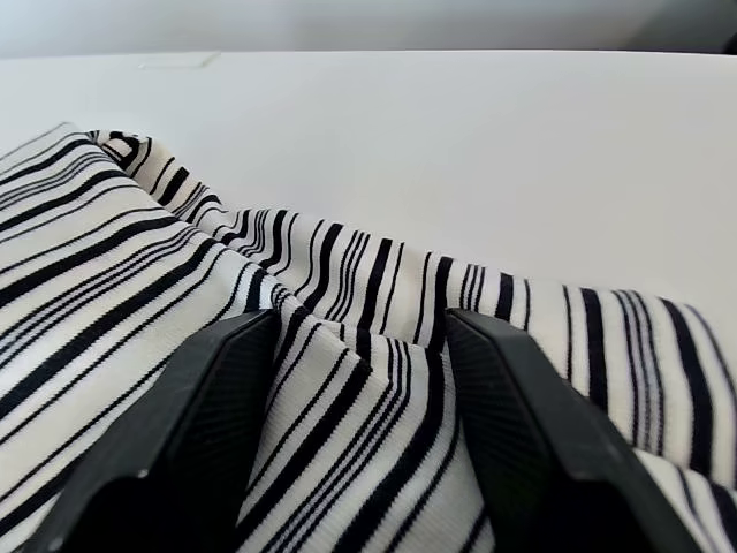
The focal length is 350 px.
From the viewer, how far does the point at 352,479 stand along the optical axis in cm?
7.5

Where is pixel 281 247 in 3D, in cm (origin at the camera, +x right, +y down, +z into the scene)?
(-3.0, -1.8, 12.6)

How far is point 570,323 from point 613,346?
0.011 m

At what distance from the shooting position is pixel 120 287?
0.334 ft

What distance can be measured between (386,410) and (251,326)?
0.037 metres

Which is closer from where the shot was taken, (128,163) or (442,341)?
(442,341)

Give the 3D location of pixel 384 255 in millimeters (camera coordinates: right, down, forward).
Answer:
(6, -15, 119)

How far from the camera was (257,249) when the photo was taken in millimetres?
129

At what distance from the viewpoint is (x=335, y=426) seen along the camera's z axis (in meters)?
0.082

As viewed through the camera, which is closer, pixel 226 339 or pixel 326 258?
pixel 226 339

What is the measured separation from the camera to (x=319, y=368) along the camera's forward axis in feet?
0.291

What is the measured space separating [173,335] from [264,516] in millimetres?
52

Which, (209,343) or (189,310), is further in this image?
(189,310)

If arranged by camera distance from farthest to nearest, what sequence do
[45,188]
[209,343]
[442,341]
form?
1. [45,188]
2. [442,341]
3. [209,343]

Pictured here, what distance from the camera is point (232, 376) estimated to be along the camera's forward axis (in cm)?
7.0

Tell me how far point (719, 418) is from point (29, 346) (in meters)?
0.169

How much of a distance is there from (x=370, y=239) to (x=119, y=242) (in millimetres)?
82

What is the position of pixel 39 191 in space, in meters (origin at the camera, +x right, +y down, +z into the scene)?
(-0.121, -0.039, 0.129)

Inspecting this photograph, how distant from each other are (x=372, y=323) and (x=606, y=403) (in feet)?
0.202

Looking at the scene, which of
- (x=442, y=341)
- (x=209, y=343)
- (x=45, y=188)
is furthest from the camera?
(x=45, y=188)

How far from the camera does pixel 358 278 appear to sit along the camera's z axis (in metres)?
0.115

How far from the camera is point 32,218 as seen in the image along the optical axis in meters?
0.120

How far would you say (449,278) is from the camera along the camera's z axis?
0.109m
